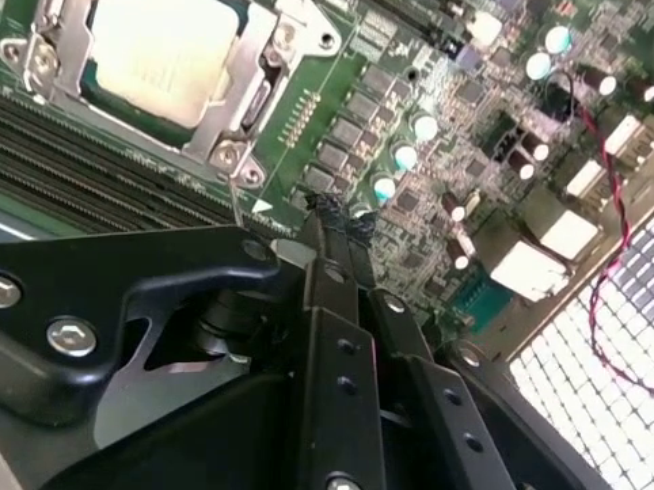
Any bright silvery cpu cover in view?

yes

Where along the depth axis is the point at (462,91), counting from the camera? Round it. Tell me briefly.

Somewhere near 8 in.

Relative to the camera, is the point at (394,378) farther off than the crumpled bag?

I can't find the crumpled bag in this picture.

